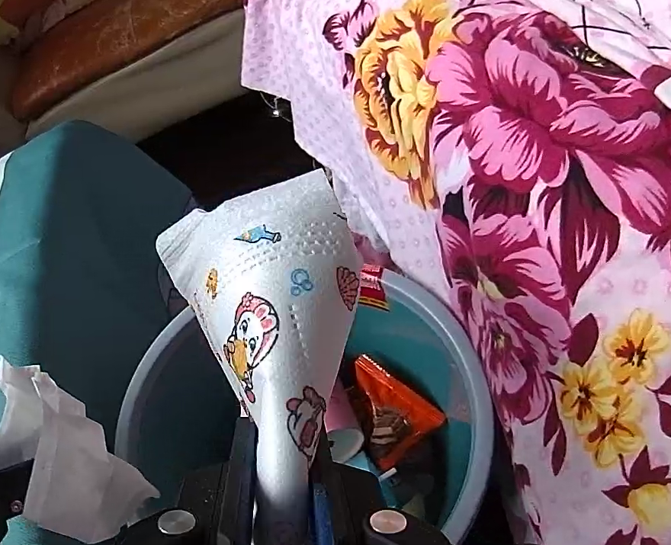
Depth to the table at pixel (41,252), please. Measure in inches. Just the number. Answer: 12.6
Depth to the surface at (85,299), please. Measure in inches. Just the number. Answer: 13.4
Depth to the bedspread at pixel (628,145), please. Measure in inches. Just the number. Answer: 6.2
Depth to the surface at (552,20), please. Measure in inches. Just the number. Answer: 8.1
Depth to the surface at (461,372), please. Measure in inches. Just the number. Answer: 10.3
